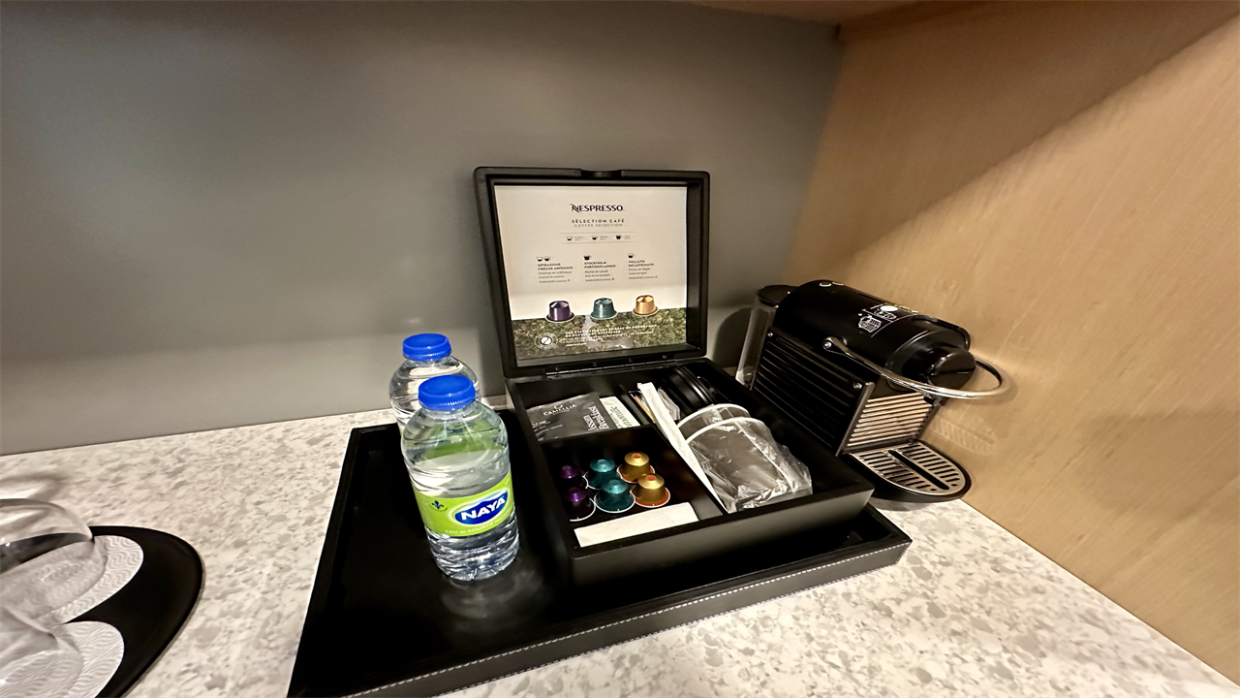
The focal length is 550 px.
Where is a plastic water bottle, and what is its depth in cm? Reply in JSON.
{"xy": [461, 480], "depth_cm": 40.5}
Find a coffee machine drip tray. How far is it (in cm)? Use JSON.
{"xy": [916, 471], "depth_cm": 49.1}
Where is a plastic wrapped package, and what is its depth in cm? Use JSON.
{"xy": [745, 460], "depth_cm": 46.1}
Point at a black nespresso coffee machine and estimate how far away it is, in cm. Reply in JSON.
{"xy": [863, 380], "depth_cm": 46.2}
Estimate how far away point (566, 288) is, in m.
0.557
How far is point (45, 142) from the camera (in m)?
0.416
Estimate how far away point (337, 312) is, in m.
0.529
